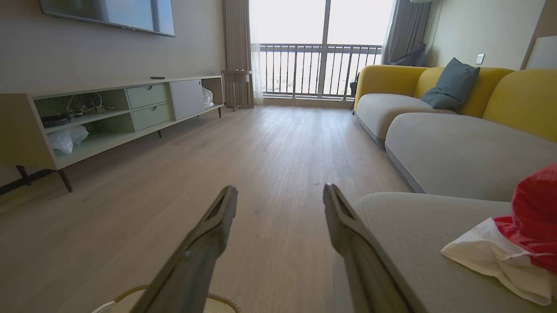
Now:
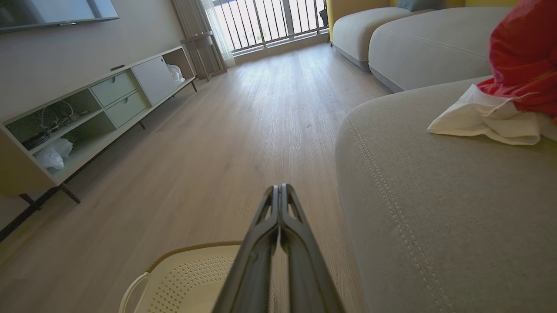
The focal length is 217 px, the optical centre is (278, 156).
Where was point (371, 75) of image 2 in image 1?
[384, 152]
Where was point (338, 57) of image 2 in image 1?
[357, 126]
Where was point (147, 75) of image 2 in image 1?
[181, 92]
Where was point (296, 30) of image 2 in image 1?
[325, 91]
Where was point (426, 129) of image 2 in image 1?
[440, 250]
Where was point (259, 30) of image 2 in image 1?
[292, 81]
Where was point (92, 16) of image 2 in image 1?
[151, 29]
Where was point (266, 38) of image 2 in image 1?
[297, 90]
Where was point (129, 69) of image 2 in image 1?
[168, 83]
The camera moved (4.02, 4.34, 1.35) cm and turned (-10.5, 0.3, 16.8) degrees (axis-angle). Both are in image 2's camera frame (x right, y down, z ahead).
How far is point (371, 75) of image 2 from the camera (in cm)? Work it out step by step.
Match in image 1: (384, 152)
Lens distortion: small
With the camera's turn undone = (384, 152) rotated by (10.5, -0.3, -16.8) degrees = (374, 81)
Parallax in y = 81 - 75 = 6 px, too small to triangulate
Estimated depth ≈ 161.4 cm
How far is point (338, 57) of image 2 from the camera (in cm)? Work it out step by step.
Match in image 1: (357, 126)
Lens distortion: small
With the camera's turn undone = (357, 126) rotated by (10.5, -0.3, -16.8) degrees = (341, 62)
Parallax in y = 62 - 57 = 5 px, too small to triangulate
Estimated depth ≈ 227.4 cm
